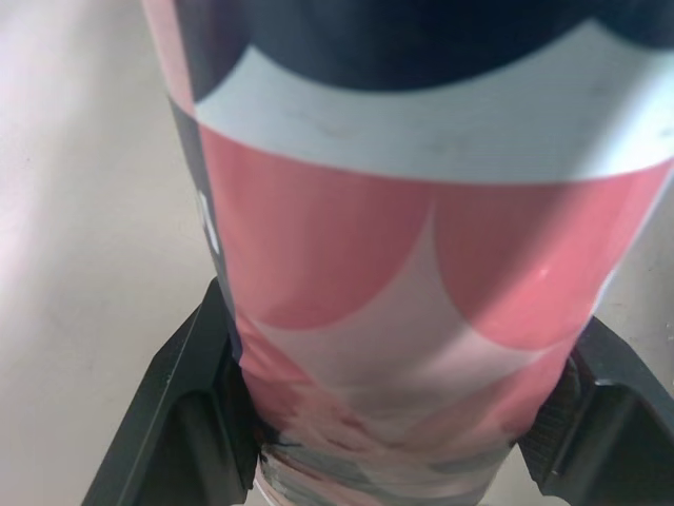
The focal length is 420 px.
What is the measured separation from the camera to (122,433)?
5.5 centimetres

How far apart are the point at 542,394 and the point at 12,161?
177mm

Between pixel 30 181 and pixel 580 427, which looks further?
pixel 30 181

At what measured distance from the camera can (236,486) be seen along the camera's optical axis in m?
0.067

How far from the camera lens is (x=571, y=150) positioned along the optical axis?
0.043 metres

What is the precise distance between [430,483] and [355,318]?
0.031 metres

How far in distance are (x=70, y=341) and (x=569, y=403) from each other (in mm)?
132

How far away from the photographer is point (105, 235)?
0.438 ft

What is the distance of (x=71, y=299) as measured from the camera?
0.128 meters

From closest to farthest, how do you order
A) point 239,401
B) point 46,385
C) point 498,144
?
point 498,144, point 239,401, point 46,385

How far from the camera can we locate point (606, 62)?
1.55 inches

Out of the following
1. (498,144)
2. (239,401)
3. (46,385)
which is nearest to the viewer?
(498,144)

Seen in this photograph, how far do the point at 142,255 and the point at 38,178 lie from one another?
0.169 ft

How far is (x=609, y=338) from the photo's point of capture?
6.5 cm

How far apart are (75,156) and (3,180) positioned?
0.086 ft

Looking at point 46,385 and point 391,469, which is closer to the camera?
point 391,469

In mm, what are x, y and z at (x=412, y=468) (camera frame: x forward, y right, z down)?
(60, 11, 32)

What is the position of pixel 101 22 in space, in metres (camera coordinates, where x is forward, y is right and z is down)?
(0.160, -0.093, -0.089)

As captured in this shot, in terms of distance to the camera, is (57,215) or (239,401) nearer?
(239,401)

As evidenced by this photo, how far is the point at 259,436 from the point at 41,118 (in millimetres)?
148

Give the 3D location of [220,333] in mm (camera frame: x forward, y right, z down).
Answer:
(64, -19, 13)

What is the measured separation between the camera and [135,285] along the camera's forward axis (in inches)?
5.02

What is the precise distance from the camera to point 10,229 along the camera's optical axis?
0.137m
